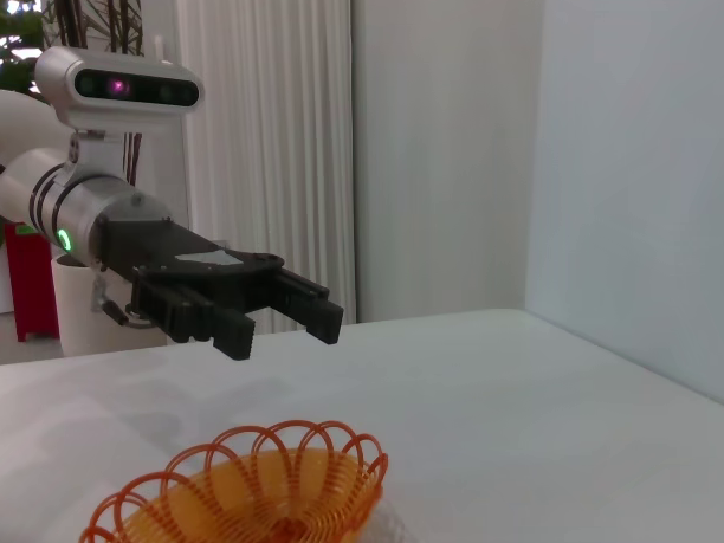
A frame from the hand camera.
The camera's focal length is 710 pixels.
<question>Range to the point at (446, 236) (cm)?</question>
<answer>130.1 cm</answer>
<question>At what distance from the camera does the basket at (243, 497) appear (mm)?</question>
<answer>399 mm</answer>
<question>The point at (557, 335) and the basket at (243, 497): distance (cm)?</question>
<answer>45.9 cm</answer>
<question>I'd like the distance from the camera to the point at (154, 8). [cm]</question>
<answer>161.0 cm</answer>
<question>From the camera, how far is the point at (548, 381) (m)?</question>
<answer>0.639 m</answer>
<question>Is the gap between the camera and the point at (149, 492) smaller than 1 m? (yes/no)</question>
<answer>yes</answer>
